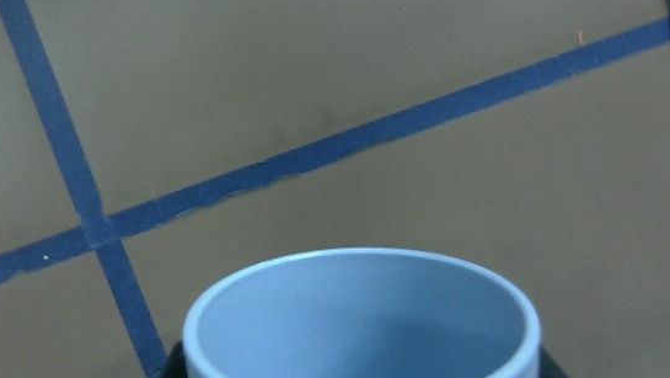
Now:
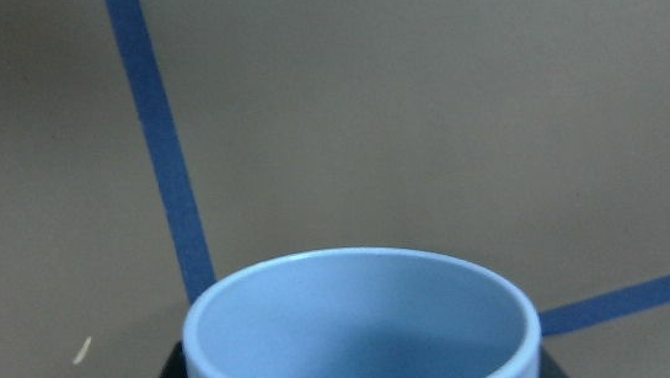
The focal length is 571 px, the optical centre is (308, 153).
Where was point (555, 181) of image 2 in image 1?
out of view
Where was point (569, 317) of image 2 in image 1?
[406, 123]
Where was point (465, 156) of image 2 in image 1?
out of view
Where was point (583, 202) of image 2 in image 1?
[407, 16]
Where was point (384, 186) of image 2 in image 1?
[216, 14]
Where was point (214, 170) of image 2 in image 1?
[56, 10]
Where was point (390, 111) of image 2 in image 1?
out of view
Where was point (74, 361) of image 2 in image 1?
out of view
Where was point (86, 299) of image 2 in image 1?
out of view
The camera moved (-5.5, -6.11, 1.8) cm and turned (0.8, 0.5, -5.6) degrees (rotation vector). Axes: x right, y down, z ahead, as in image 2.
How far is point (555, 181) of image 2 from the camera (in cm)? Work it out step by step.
Same point in image 1: out of view, so can't triangulate
Depth ~ 19.5 cm
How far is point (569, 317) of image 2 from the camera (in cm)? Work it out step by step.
Same point in image 1: (406, 123)
Lens distortion: small
Corrected for the turn = (406, 123) rotated by (-0.8, -0.5, 5.6) degrees = (403, 140)
Disparity in y = 140 - 317 = -177 px
Pixels from centre = 140 - 153 = -13 px
Depth = (focal length * move down - pixels from centre * move ahead) / disparity = (571 * (-6.11) - (-13) * 1.8) / (-177) = (-3488.81 - (-23.4)) / (-177) = -3465.41 / (-177) = 19.6 cm
